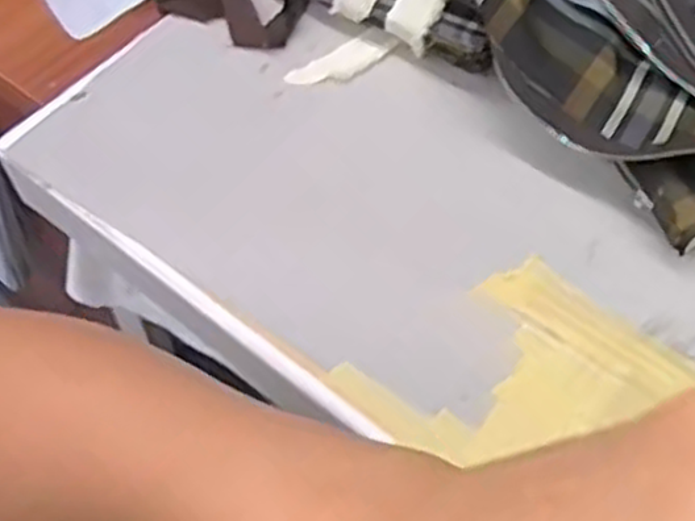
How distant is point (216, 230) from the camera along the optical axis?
1.756ft

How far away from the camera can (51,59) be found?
0.590 metres

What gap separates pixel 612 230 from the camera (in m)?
0.515

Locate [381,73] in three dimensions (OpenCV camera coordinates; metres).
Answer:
(0.022, -0.124, 0.580)

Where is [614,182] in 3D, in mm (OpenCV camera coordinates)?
(154, -47, 518)

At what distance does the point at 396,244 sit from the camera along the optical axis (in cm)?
52.2

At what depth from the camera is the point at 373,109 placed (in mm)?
563

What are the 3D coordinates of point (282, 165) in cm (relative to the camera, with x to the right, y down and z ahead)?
(-3.9, -5.9, 54.1)

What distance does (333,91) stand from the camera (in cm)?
57.2

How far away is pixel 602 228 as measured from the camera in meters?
0.516

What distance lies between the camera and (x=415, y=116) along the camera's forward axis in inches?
22.05

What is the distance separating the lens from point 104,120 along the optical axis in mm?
557
